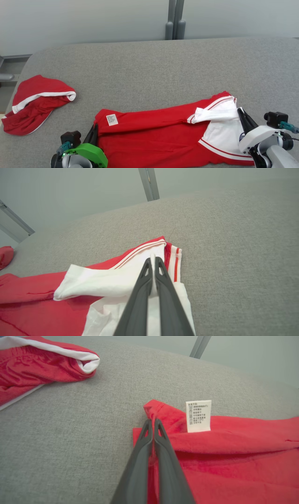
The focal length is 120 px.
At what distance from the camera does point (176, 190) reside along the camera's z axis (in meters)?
0.633

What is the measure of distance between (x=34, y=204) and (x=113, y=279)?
39.36 inches

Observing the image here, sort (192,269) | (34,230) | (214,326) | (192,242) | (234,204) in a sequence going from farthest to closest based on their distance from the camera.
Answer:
(34,230) → (234,204) → (192,242) → (192,269) → (214,326)

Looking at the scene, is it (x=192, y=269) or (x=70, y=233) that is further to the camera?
(x=70, y=233)

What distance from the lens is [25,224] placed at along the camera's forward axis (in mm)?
856

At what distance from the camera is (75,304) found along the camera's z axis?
0.162m

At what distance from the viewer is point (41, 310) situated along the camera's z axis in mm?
170

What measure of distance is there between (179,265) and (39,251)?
1.308 feet

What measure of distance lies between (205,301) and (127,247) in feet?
0.508

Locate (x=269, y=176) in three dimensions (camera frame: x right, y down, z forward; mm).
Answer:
(590, -368, 527)

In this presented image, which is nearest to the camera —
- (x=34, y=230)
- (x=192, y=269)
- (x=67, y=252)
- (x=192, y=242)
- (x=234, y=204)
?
(x=192, y=269)

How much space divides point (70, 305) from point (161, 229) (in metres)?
0.199

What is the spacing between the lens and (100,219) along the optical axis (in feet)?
1.174

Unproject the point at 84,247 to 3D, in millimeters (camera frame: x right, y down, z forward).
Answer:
(-150, -10, 266)

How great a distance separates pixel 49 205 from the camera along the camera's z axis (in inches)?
28.89

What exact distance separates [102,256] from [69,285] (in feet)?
0.320

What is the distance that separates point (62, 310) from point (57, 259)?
0.493 ft

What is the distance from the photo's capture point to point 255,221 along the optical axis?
0.633 ft

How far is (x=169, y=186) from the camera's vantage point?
623 millimetres

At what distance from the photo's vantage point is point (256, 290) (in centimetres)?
12.7

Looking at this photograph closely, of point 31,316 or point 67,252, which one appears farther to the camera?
point 67,252

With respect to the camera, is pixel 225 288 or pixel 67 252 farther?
pixel 67 252

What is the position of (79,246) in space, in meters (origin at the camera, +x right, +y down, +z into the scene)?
(-0.168, -0.012, 0.275)
